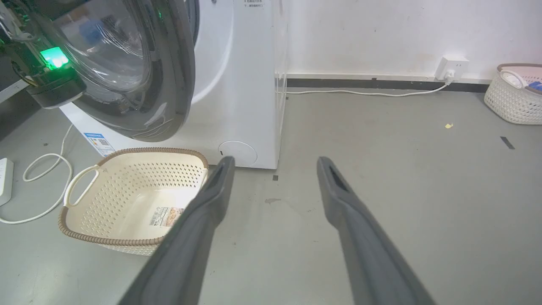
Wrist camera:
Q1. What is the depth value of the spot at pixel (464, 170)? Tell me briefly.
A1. From the viewpoint of this photo, the spot at pixel (464, 170) is 24.6 inches away.

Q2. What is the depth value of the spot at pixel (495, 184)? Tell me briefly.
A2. From the viewpoint of this photo, the spot at pixel (495, 184) is 23.0 inches away.

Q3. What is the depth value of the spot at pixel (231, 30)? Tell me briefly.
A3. From the viewpoint of this photo, the spot at pixel (231, 30) is 14.4 inches away.

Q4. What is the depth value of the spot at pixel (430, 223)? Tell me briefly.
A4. From the viewpoint of this photo, the spot at pixel (430, 223) is 20.5 inches away.

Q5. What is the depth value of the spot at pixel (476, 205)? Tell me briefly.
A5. From the viewpoint of this photo, the spot at pixel (476, 205) is 21.5 inches away.

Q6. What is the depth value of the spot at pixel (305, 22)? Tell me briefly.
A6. From the viewpoint of this photo, the spot at pixel (305, 22) is 31.9 inches away.

